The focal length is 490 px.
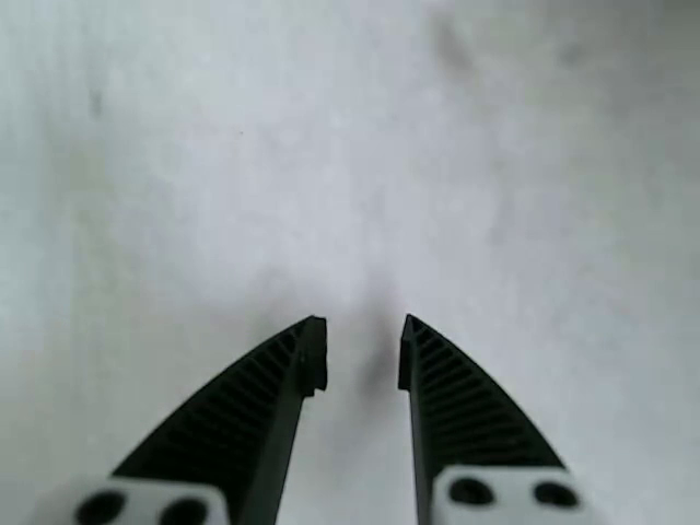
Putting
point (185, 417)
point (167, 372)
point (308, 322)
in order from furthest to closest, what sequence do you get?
point (167, 372), point (308, 322), point (185, 417)

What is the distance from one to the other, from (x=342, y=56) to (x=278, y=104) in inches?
0.97

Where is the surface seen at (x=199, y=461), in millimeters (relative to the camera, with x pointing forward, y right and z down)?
(84, -25, 34)

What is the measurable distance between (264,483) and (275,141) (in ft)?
0.336

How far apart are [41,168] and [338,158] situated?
99 mm

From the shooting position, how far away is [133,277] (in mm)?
159

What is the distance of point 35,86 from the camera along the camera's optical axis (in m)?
0.165

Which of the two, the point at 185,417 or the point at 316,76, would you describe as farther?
the point at 316,76

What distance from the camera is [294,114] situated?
154mm

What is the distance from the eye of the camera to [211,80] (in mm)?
157

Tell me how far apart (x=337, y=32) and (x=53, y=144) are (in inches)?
3.93

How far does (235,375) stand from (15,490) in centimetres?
11.4

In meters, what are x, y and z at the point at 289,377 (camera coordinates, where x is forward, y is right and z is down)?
(0.108, -0.013, 0.025)

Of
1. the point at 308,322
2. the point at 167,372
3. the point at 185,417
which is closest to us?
the point at 185,417

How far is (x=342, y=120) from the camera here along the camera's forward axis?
152 millimetres

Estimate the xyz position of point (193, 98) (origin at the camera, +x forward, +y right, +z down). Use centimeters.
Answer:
(15.8, -5.0, -5.2)

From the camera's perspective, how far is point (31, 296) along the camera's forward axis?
0.164m

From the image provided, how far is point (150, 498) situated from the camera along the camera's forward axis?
0.071 m

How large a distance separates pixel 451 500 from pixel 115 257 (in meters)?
0.134

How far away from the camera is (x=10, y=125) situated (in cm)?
16.6

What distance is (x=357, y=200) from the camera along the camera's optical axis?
0.150m

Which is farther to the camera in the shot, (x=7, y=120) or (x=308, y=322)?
(x=7, y=120)

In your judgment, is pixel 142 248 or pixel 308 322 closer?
pixel 308 322
